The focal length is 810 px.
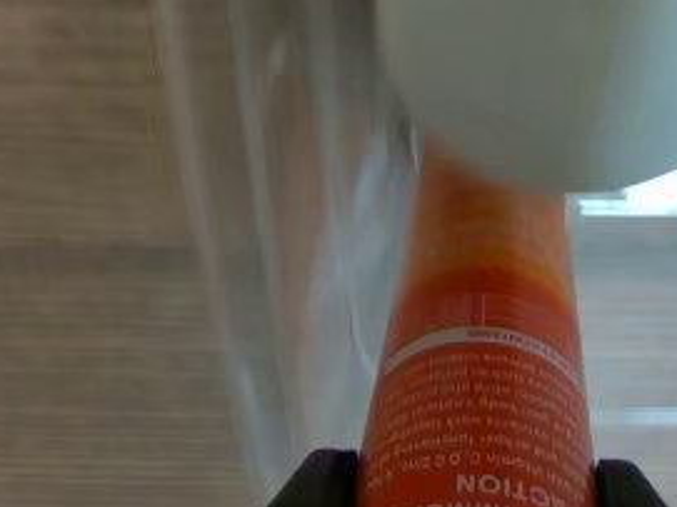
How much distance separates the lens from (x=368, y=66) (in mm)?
175

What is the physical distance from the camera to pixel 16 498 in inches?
9.86

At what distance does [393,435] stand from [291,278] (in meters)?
0.12

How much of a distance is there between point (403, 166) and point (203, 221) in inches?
1.95

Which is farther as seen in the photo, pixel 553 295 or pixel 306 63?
pixel 306 63

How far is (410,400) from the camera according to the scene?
0.286ft

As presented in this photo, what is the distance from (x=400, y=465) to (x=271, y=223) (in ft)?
0.40

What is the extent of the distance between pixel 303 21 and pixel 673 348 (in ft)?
0.40

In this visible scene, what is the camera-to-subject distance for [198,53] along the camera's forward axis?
0.584ft

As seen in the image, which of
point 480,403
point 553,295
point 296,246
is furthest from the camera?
point 296,246

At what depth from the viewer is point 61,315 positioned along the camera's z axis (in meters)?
0.22

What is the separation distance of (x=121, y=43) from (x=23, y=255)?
61mm

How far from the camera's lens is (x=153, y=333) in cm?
21.6

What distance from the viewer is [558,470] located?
0.08m

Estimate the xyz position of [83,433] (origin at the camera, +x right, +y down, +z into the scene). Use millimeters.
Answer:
(-67, 48, 235)

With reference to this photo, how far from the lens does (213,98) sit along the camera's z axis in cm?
18.3

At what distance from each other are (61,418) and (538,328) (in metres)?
0.17

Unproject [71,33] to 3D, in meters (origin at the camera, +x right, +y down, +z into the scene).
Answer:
(-0.056, -0.047, 0.180)

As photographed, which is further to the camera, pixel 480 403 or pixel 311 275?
pixel 311 275

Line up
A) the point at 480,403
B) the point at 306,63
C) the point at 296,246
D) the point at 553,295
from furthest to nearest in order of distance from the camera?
the point at 296,246 > the point at 306,63 > the point at 553,295 > the point at 480,403

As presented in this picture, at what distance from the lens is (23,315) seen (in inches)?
8.58

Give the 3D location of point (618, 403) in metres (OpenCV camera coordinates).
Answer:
(0.075, 0.040, 0.211)

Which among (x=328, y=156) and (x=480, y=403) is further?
(x=328, y=156)
